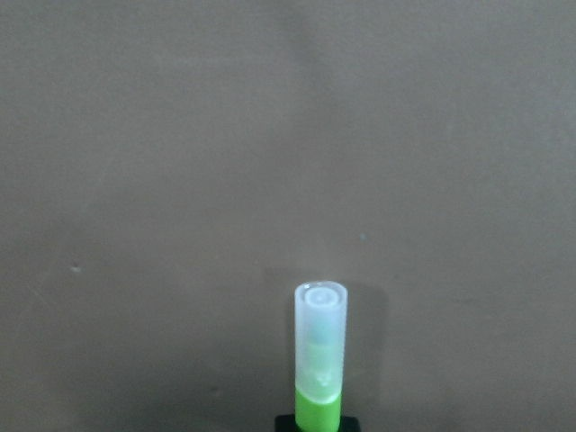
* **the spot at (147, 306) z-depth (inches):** 5.4
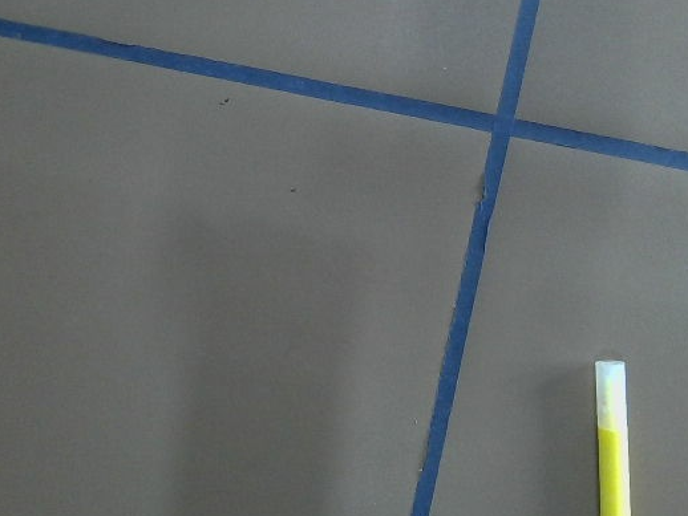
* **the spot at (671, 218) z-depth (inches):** 13.1
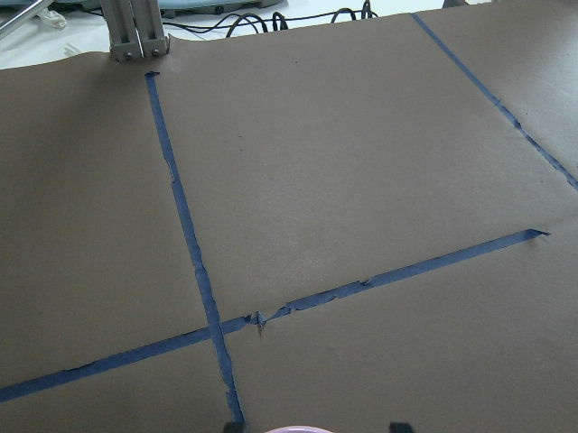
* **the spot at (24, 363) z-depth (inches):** 12.0
